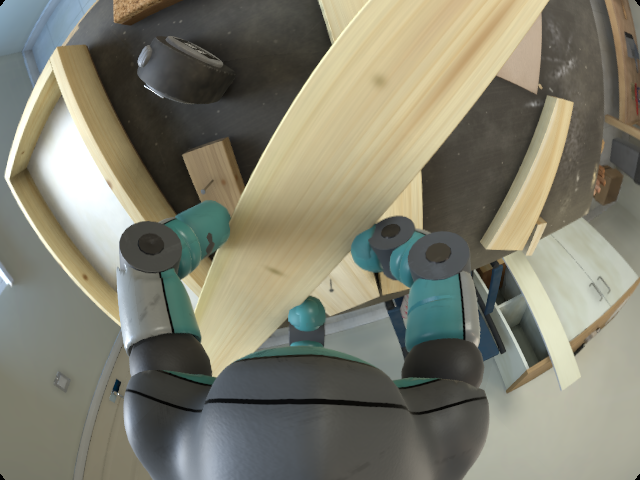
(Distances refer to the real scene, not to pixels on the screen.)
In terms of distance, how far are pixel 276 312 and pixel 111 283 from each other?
1.319 feet

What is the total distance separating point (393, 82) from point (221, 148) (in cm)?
16.8

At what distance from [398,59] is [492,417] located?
174.0 centimetres

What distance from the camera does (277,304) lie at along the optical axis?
134 mm

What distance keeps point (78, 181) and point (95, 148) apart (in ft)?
0.429

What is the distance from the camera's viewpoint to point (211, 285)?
12.5 cm

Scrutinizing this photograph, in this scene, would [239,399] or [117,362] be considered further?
[117,362]

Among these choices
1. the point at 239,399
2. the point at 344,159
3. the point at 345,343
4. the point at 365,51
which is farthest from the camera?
the point at 345,343

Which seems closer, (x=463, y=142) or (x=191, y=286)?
(x=463, y=142)

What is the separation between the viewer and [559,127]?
0.528ft

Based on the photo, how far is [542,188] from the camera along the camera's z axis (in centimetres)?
21.3

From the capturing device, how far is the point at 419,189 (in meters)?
0.219

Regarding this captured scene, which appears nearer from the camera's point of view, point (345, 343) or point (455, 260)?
point (455, 260)

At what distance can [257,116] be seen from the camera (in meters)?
0.190

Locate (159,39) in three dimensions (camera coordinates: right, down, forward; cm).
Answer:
(-10.9, -13.6, 9.4)

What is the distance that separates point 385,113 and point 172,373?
0.101 m

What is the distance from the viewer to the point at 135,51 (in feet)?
0.428

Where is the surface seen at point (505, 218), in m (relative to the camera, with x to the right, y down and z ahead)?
(0.238, -0.028, 0.241)

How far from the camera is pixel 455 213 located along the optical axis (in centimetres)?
25.7

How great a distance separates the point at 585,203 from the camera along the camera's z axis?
0.795 ft

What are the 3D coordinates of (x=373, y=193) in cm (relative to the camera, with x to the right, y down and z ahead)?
(2.2, -1.9, 9.4)

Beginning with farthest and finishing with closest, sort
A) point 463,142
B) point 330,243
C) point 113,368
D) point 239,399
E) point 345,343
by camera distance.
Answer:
point 345,343, point 113,368, point 463,142, point 330,243, point 239,399

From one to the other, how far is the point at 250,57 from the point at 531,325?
1.806 metres
